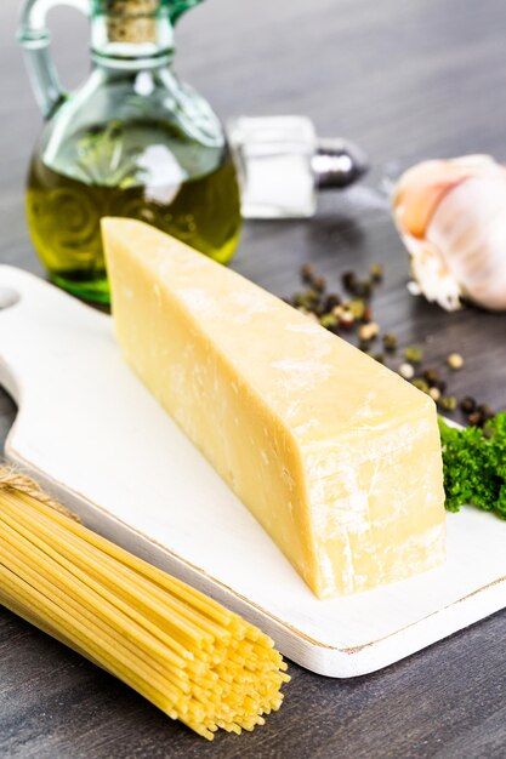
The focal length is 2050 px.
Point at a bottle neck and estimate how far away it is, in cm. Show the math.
Location: (131, 40)
Endpoints: (91, 40), (172, 40)
Size in pixels = 172 - 91 = 81 px
Actual size: about 3.2 cm
Distance from the camera = focal length * actual size / size in pixels = 2050 * 3.2 / 81 = 81.0 cm
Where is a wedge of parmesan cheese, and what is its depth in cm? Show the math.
Location: (282, 415)
Endpoints: (103, 222), (431, 564)
Size in pixels = sqrt((431 - 103)^2 + (564 - 222)^2) = 474 px
Actual size: about 15.1 cm
Distance from the camera = focal length * actual size / size in pixels = 2050 * 15.1 / 474 = 65.3 cm
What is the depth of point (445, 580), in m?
0.652
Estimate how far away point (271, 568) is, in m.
0.660
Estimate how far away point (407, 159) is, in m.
0.995
